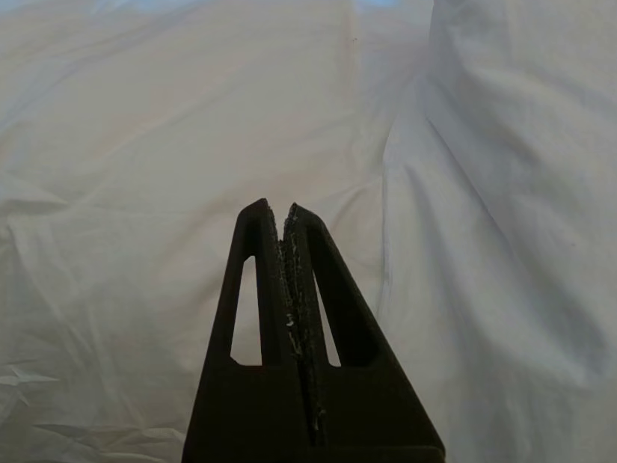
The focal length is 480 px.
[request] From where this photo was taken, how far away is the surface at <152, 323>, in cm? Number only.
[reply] 30.9
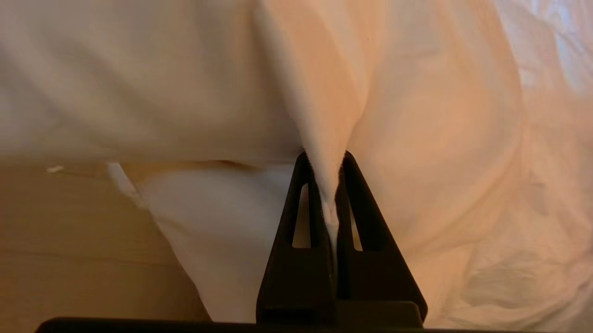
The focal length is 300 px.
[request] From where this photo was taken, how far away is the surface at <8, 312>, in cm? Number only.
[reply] 69.1
